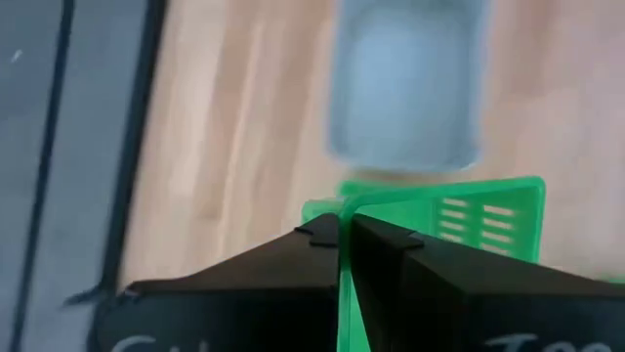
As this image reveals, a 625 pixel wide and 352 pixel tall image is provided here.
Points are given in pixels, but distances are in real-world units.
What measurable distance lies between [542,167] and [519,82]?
0.104 meters

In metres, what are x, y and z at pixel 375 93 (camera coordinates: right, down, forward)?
(0.077, -0.110, 0.403)

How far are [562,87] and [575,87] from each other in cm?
1.4

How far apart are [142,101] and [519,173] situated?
0.528 meters

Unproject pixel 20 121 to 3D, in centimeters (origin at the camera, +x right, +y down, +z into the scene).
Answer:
(-48.4, -9.5, 51.5)

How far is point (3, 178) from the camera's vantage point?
51.4cm

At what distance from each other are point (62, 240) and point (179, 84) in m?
0.299

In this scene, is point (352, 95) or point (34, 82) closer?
point (352, 95)

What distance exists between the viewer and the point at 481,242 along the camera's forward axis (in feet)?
0.574

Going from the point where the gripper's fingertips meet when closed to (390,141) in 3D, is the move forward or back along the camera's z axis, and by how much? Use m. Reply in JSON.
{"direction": "forward", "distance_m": 0.285}

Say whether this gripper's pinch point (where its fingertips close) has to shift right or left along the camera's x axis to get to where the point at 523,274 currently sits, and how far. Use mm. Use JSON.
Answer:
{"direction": "right", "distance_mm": 25}

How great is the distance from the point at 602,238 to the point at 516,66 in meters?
0.217

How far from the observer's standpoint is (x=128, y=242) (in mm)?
466

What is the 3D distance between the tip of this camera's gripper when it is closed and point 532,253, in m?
0.121

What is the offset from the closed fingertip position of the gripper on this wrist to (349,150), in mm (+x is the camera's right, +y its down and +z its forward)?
(33, -56, 292)

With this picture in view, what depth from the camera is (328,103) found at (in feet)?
1.377

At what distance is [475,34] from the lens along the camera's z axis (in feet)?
1.264

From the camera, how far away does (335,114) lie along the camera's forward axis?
1.344 ft

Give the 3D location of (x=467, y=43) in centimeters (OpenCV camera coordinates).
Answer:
(18.7, -16.7, 38.5)

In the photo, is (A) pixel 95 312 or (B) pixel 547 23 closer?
(B) pixel 547 23

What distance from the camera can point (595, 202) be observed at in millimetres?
353

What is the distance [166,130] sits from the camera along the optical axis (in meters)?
0.467

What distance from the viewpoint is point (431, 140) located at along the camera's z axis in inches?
15.22

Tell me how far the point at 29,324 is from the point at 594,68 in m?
0.837

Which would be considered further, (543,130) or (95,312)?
(95,312)
